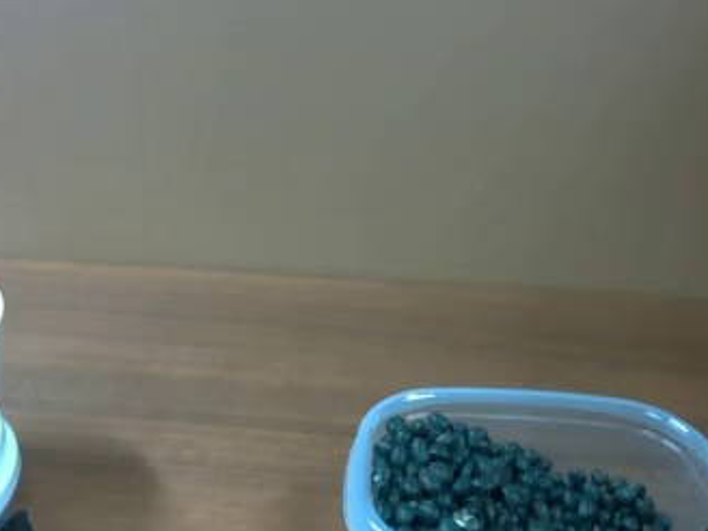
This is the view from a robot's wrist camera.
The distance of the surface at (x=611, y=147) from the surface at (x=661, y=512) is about 350 mm.
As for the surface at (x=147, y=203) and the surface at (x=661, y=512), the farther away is the surface at (x=147, y=203).
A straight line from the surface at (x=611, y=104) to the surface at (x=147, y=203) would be 405 mm long.
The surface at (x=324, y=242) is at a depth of 634 mm.
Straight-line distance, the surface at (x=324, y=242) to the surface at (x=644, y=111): 291 mm.
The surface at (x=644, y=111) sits 571 mm from the camera.
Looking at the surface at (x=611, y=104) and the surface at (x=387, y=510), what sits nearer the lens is the surface at (x=387, y=510).
